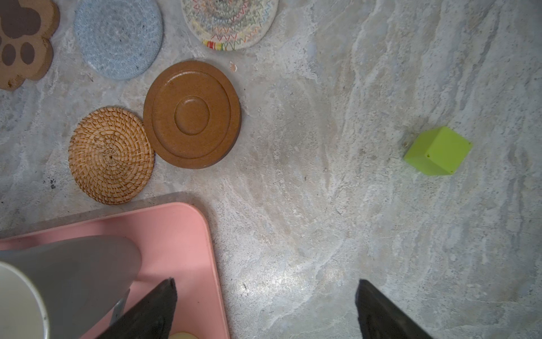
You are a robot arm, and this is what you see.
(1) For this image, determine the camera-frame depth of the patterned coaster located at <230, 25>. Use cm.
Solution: 20.6 cm
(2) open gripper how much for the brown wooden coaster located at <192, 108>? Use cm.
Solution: 11.0 cm
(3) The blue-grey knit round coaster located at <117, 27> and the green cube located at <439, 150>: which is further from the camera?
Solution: The blue-grey knit round coaster
